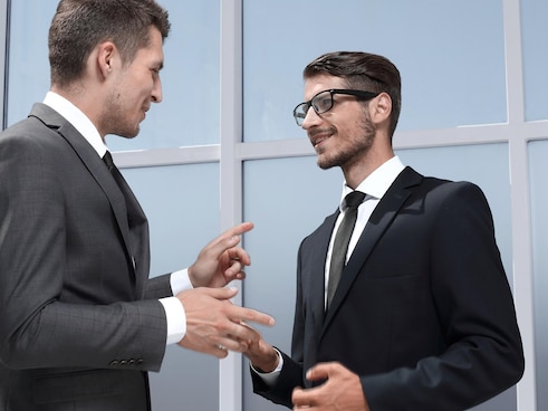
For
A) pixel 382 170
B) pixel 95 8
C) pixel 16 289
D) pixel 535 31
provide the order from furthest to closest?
pixel 535 31, pixel 382 170, pixel 95 8, pixel 16 289

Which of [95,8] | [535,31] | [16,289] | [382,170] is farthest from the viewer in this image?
[535,31]

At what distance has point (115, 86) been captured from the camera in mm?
1668

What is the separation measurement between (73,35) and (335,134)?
83cm

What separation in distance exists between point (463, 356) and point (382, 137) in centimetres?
72

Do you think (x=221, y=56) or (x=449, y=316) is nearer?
(x=449, y=316)

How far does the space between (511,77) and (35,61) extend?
2435 millimetres

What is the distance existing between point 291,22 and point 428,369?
8.08ft

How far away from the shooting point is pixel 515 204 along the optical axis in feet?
10.8

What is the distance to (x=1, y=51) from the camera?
14.0 ft

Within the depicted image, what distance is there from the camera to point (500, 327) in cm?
174

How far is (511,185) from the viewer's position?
3319 mm

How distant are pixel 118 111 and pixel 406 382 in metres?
0.81

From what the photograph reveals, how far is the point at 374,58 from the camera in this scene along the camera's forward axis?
2.25 metres

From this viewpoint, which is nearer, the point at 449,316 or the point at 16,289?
the point at 16,289

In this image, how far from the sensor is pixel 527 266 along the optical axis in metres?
3.26

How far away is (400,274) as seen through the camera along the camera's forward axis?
1874mm

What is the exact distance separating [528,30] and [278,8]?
1147 mm

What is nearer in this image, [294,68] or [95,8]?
[95,8]

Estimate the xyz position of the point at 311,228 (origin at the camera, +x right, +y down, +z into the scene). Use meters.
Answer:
(0.17, 0.10, 3.65)

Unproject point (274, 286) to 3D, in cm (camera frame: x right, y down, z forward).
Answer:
(0, 36, 370)

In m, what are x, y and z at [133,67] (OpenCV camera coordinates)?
(-0.29, -0.28, 1.69)

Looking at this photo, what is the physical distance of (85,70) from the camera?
1639mm
